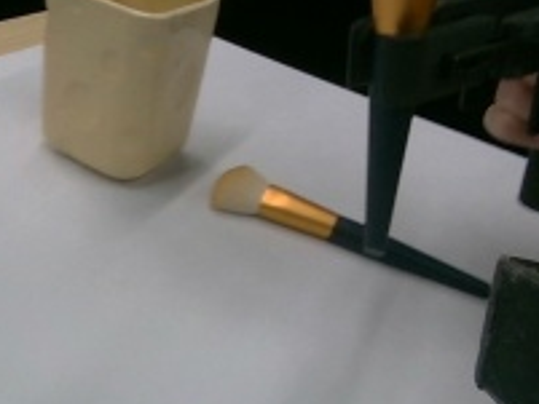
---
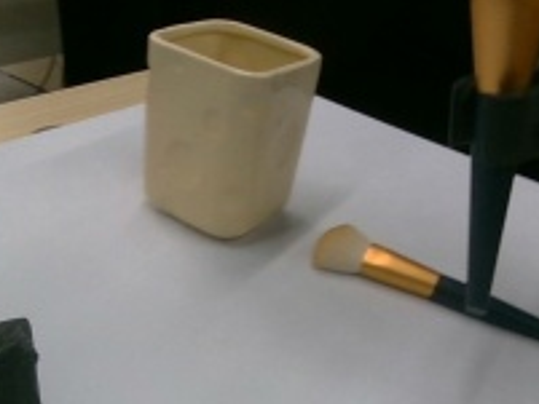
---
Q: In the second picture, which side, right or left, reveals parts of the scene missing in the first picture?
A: left
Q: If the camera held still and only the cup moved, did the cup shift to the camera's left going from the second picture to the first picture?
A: yes
